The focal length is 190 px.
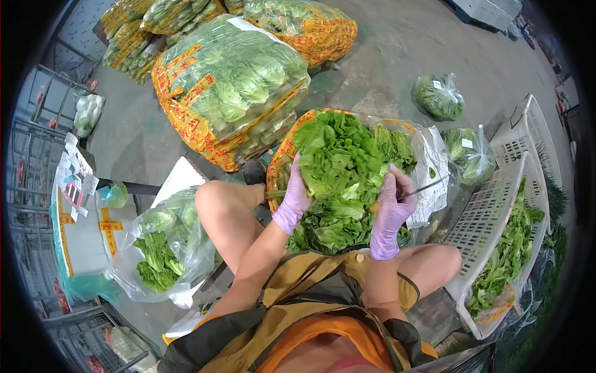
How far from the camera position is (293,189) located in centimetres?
37.0

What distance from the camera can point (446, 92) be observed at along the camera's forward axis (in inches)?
24.19

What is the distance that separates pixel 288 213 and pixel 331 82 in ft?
2.47

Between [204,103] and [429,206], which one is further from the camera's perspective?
[429,206]

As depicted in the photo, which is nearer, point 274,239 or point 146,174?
point 274,239

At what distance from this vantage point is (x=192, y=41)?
1.448 ft

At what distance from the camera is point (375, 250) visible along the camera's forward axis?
12.43 inches

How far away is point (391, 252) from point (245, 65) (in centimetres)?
55.7

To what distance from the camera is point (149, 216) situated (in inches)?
21.37

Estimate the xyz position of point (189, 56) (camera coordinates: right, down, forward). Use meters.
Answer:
(-0.352, -0.407, 0.434)

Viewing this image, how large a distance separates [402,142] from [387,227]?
22.19 inches

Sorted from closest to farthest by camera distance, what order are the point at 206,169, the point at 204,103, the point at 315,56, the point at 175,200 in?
the point at 204,103
the point at 175,200
the point at 315,56
the point at 206,169

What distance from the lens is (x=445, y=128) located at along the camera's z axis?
0.76 m

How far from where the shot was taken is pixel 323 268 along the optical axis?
47.8cm

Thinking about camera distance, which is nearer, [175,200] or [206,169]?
[175,200]

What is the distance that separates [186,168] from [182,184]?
72 mm

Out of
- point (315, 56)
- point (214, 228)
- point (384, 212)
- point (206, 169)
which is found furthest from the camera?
point (206, 169)

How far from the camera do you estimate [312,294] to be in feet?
1.37

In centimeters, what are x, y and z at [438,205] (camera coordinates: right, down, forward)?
(61.2, 9.8, 66.4)

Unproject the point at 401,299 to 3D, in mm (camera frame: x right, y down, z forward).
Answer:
(277, 315, 390)

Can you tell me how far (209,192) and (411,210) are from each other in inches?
15.35

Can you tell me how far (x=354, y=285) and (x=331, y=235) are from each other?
23.4cm

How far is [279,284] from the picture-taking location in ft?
1.35
